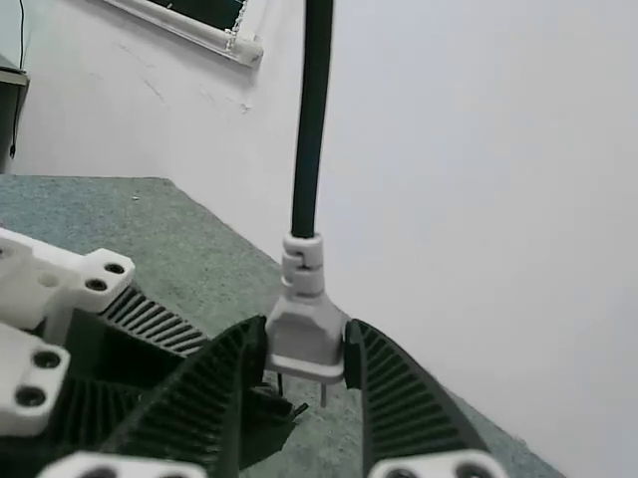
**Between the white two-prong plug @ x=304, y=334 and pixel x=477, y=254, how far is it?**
0.443 m.

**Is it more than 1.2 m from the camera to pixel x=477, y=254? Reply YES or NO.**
NO.

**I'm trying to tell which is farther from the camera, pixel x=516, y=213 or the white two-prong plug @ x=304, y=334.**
Pixel x=516, y=213.

